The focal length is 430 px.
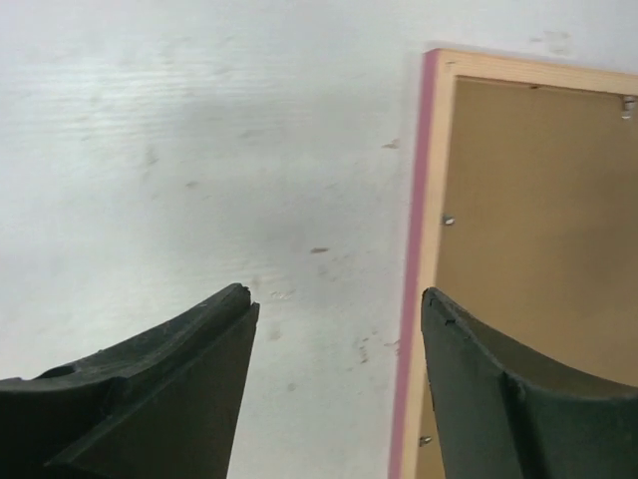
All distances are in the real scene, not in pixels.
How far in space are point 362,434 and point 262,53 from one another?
11.97 inches

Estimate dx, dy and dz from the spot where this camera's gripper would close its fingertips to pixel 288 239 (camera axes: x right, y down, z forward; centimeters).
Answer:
(-2.6, -1.8, 15.7)

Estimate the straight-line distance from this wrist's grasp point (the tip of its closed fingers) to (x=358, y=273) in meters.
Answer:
0.179

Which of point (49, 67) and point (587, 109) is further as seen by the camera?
point (587, 109)

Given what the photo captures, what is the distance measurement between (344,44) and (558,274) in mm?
269

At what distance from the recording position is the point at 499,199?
1.099 ft

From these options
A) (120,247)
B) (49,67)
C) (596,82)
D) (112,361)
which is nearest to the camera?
(112,361)

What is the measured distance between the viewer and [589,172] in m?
0.351

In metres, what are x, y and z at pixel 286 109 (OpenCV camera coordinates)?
(-0.021, -0.085, 0.286)

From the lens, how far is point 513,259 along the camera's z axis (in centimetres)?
35.4

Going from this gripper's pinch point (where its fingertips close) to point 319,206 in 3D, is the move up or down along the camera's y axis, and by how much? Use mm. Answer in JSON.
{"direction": "up", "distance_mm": 42}

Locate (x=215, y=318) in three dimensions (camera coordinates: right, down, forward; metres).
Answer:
(-0.026, 0.020, 0.112)

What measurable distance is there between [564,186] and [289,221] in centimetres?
23.3

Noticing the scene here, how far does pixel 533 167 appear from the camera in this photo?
335 millimetres

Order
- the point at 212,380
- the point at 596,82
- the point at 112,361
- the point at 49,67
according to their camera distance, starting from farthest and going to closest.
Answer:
1. the point at 596,82
2. the point at 49,67
3. the point at 212,380
4. the point at 112,361

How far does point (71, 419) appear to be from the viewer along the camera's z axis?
5.7 cm

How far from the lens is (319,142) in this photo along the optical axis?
296 mm

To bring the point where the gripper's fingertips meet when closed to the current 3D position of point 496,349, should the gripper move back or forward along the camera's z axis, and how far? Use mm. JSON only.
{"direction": "back", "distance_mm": 64}

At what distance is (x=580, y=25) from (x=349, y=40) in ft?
0.634

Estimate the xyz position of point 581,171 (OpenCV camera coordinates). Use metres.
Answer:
(0.222, -0.058, 0.348)

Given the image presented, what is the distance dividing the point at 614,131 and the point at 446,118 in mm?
171

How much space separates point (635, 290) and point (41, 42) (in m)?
0.514

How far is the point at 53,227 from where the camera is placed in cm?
26.9

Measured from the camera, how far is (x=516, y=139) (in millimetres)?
324

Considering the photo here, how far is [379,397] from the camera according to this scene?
1.172 feet

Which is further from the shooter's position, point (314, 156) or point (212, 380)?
point (314, 156)
